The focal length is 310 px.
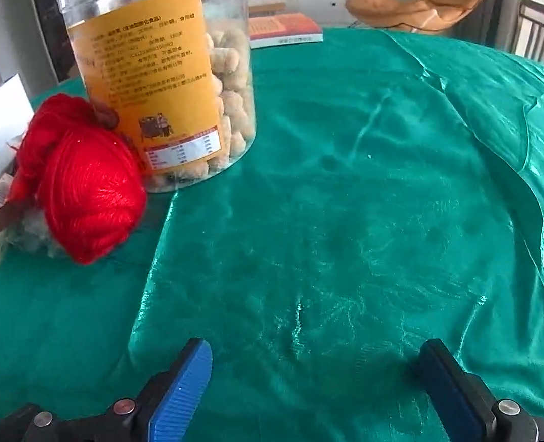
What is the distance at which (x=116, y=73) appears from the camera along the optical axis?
0.433 feet

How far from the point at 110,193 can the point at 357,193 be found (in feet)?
0.435

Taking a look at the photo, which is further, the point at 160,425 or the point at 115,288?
the point at 115,288

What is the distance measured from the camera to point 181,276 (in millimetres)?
147

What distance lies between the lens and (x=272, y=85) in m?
0.289

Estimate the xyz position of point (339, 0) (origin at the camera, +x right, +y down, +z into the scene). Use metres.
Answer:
(0.492, -1.907, 2.127)

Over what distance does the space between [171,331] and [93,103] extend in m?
0.134

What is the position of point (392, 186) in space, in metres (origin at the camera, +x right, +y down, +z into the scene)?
(0.069, -0.021, 0.172)

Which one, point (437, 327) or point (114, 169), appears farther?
point (114, 169)

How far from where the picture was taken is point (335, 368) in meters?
0.108

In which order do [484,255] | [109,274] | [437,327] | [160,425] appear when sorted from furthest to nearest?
[109,274], [484,255], [437,327], [160,425]

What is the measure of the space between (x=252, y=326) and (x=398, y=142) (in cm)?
16.0

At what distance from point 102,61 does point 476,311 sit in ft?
0.712

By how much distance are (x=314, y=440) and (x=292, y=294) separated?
0.063 metres

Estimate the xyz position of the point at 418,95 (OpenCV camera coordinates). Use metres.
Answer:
(0.135, -0.126, 0.259)

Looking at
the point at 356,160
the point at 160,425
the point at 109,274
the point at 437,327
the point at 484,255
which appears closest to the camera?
the point at 160,425

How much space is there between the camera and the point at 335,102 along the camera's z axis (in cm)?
25.1

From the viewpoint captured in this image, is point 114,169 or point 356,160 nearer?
point 114,169

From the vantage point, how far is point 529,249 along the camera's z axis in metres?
0.129

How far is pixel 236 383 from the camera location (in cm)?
10.9

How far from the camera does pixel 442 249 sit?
139 millimetres

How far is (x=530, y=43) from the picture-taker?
1.336 metres

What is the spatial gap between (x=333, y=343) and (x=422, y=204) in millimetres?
96
